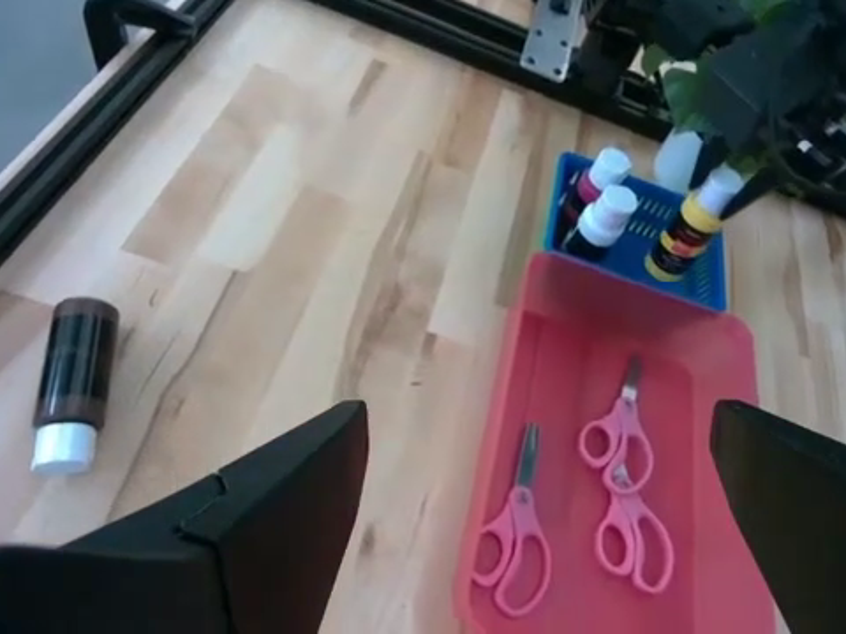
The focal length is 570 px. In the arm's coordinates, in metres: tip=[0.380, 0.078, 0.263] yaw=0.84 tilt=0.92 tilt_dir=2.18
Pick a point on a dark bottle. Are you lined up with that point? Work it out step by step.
Dark bottle: at (610, 169)
Where the gripper would land if it went straight down: (379, 584)
Error right in the image ≈ 0.130 m
Error up in the image ≈ 0.271 m
Image right, in the arm's axes = (cos(yaw), sin(yaw)) = (cos(0.84), sin(0.84)) = (0.667, 0.745)
Image up, in the arm's axes = (-sin(yaw), cos(yaw)) = (-0.745, 0.667)
Move = error right × image right + error up × image up = 0.130 × (0.667, 0.745) + 0.271 × (-0.745, 0.667) = (-0.115, 0.278) m
Goal = tip + move = (0.380, 0.078) + (-0.115, 0.278) = (0.265, 0.356) m
Distance to move = √((-0.115)² + 0.278²) = 0.301 m
Lined up (within 0.02 m)? 0.301 ≥ 0.02, so no
